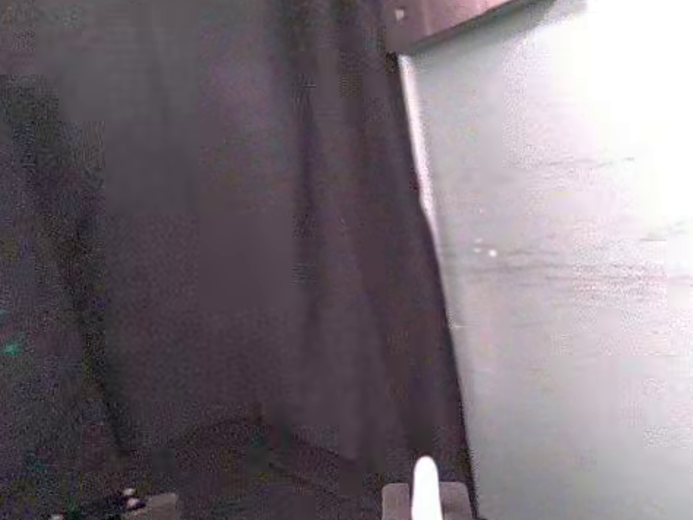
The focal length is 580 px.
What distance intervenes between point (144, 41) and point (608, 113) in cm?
57.0

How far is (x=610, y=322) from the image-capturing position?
2.218 feet

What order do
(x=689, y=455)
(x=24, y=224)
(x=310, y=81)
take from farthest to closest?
1. (x=310, y=81)
2. (x=24, y=224)
3. (x=689, y=455)

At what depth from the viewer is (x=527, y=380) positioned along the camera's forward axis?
79.6cm

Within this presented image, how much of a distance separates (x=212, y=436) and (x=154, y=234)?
0.28 m

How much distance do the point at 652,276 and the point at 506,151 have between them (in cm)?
24.3

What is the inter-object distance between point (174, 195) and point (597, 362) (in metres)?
0.59

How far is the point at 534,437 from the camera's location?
0.81 metres

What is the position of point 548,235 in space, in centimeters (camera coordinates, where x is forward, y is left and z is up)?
(72.2, -25.9, 3.1)

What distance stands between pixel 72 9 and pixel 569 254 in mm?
669

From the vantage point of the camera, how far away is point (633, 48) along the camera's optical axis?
1.956 feet

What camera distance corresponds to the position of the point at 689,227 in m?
0.58

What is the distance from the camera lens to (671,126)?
58.0 cm

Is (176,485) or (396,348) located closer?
(176,485)

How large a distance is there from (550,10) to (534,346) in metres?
0.42

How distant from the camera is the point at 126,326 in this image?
30.46 inches

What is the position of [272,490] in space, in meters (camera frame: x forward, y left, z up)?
(0.606, 0.078, -0.245)

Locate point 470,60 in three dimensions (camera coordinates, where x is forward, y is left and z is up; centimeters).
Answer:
(76.2, -16.4, 26.4)

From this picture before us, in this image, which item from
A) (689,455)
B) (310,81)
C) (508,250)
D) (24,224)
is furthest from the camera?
(310,81)

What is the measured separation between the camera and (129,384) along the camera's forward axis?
781 millimetres

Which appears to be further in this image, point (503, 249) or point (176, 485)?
point (503, 249)

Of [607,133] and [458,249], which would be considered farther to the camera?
[458,249]

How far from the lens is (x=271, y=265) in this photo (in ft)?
2.76
